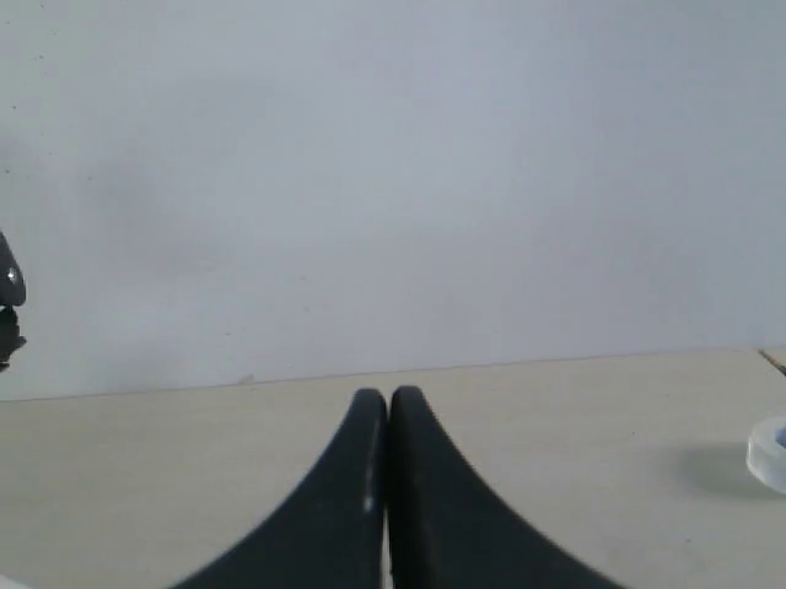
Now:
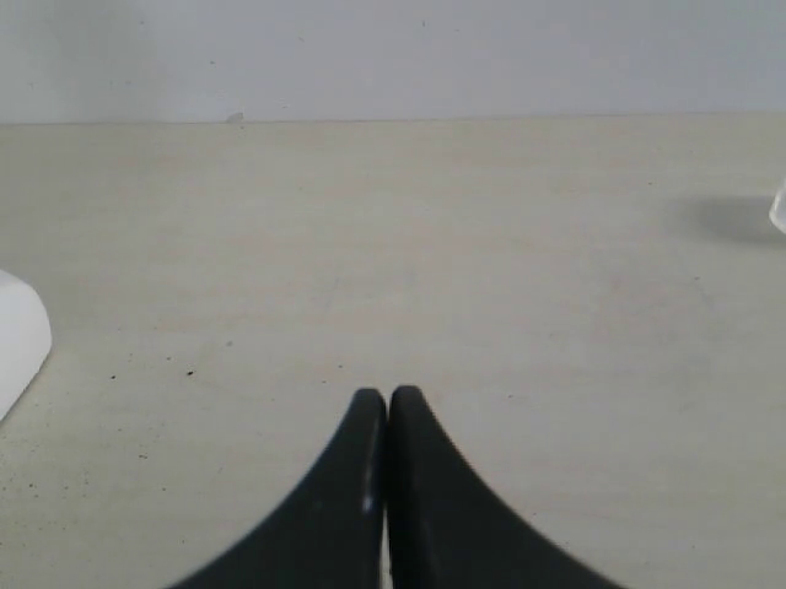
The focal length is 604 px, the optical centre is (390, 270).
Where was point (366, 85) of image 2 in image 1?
[365, 343]
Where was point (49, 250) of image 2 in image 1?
[70, 541]
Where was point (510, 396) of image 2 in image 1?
out of view
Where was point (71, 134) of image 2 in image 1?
[95, 404]
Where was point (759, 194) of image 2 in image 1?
[734, 438]
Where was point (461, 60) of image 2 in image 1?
[447, 319]
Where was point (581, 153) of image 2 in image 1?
[566, 400]
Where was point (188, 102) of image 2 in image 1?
[204, 367]
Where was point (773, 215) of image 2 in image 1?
[749, 462]
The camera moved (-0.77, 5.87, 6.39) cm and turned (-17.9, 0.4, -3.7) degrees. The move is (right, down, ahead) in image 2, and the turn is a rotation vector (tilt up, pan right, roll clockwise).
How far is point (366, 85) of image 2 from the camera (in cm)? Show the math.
Match in image 1: (365, 343)
Lens distortion: small
Corrected for the turn = (365, 343) rotated by (17.9, -0.4, 3.7) degrees = (362, 151)
Parallax in y = 151 - 85 = 66 px
Pixels from centre = 151 - 270 = -119 px
Depth = (focal length * move down - pixels from centre * move ahead) / parallax = (604 * 5.87 - (-119) * 6.39) / 66 = (3545.48 - (-760.41)) / 66 = 4305.89 / 66 = 65.2 cm
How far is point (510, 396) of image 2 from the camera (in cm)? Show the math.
Match in image 1: out of view, so can't triangulate
Depth ≈ 35.1 cm
